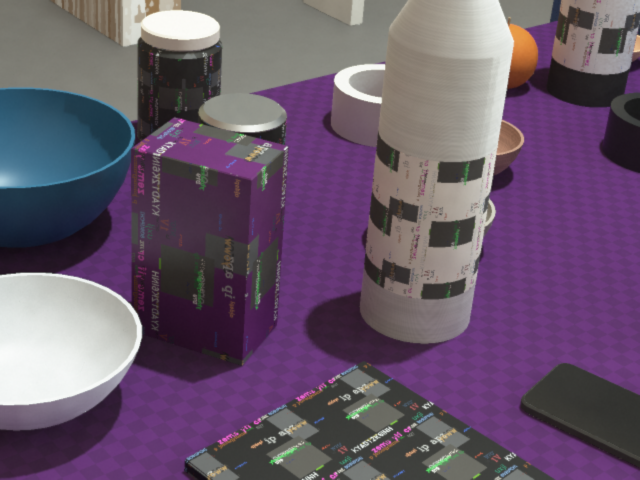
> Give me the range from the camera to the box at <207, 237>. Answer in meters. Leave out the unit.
0.858
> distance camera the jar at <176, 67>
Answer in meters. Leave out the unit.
1.138
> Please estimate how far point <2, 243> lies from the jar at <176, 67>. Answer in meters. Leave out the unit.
0.253
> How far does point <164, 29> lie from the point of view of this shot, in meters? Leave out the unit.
1.141
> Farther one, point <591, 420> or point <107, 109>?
point <107, 109>
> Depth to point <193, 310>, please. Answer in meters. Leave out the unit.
0.893
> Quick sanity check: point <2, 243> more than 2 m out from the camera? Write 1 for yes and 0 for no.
0
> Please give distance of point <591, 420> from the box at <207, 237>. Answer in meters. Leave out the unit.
0.297
